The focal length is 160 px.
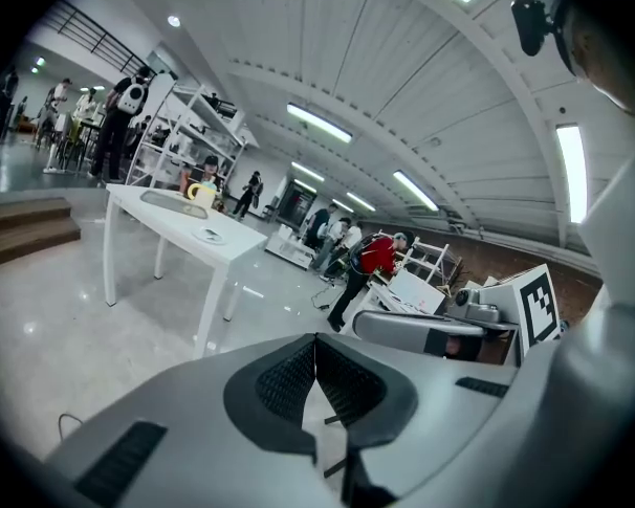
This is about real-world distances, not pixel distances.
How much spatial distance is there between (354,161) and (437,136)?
2.378 m

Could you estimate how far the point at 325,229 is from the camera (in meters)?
3.848

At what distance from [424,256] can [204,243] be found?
169.91 inches

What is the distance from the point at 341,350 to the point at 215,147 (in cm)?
339.6

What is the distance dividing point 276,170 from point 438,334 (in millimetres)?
5951

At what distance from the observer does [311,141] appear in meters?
3.674

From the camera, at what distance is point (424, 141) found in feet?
5.931

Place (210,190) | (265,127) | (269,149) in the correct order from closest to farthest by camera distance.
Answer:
(210,190) < (265,127) < (269,149)

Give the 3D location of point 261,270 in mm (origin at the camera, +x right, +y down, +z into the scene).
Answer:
(-874, 263, 2384)

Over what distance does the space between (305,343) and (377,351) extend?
44mm

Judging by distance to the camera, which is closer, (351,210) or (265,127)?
(265,127)

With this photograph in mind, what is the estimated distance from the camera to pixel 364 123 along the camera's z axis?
201.3 centimetres

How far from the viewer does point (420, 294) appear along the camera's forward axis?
121.0 cm

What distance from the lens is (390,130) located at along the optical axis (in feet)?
6.581

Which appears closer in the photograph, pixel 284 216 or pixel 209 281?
pixel 209 281

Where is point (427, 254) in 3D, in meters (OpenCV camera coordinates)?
(2.740, 0.003, 3.518)

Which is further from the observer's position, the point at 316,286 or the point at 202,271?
the point at 316,286

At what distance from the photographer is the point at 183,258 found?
152.7cm

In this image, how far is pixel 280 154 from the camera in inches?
190.72

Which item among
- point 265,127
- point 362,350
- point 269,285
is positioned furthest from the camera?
point 265,127

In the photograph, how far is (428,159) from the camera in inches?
82.98

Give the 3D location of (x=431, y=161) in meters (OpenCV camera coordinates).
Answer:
(1.909, -1.546, 2.101)

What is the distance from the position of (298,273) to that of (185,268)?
6.440 ft
